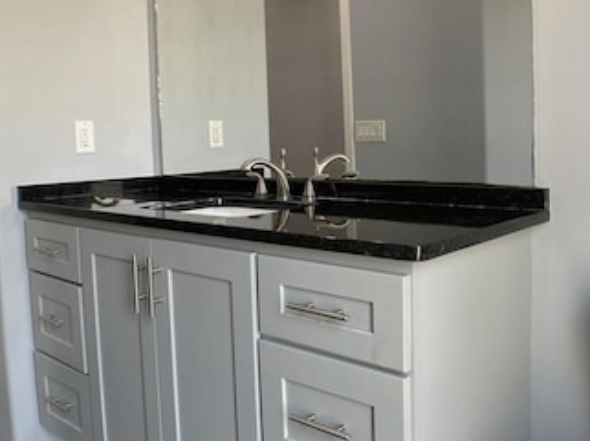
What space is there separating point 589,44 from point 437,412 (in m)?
0.85

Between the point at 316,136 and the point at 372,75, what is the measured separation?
0.28 metres

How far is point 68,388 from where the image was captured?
2.01 meters

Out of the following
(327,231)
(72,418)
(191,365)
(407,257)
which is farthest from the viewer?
(72,418)

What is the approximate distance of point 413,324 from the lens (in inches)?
42.1

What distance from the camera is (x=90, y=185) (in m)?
2.18

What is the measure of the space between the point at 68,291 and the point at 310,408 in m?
1.01

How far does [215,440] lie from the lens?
4.88 ft

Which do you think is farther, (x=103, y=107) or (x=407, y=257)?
(x=103, y=107)

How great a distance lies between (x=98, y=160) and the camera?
2215 millimetres

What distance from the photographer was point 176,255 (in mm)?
1504

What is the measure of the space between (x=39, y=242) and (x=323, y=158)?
969 millimetres

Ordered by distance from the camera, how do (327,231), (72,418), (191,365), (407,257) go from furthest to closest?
(72,418), (191,365), (327,231), (407,257)

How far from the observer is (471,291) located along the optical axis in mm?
1208

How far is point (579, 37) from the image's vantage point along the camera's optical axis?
4.16ft

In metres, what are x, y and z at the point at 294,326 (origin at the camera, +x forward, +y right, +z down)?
(1.25, 0.00, 0.22)

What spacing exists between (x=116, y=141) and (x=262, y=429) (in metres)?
1.31

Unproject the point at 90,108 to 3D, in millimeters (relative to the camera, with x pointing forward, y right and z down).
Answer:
(2178, -722, -404)

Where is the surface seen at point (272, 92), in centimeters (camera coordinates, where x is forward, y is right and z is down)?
(203, -7, -44)

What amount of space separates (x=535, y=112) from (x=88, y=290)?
1353 millimetres

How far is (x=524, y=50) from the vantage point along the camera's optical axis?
1350mm

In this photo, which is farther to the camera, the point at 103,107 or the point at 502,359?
the point at 103,107
